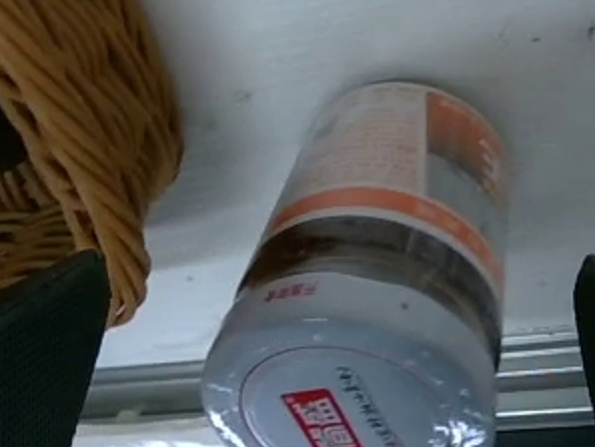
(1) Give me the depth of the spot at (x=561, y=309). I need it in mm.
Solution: 255 millimetres
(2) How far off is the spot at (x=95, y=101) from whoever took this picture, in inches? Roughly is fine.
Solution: 8 inches
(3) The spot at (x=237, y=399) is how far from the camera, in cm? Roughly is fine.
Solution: 17 centimetres
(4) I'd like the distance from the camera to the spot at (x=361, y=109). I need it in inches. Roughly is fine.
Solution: 8 inches
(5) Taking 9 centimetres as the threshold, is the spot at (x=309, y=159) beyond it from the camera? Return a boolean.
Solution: True
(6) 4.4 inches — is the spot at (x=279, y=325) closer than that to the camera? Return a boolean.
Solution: False
